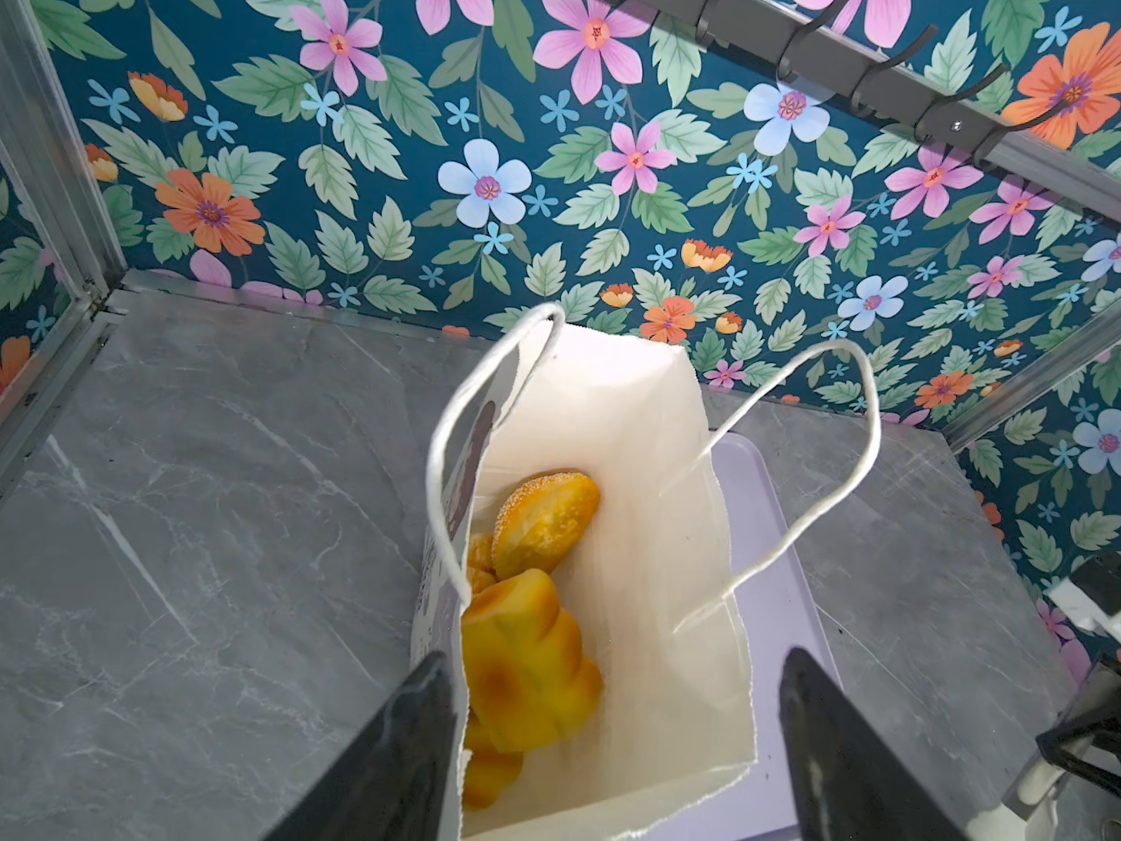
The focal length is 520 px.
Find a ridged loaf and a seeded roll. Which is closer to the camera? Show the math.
Ridged loaf: pixel (530, 661), depth ≈ 30.5 cm
Seeded roll: pixel (545, 511), depth ≈ 37.2 cm
Comparison: 30.5 < 37.2
Closer: ridged loaf
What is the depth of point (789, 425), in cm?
74.8
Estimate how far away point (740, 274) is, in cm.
62.1
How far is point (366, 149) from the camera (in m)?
0.47
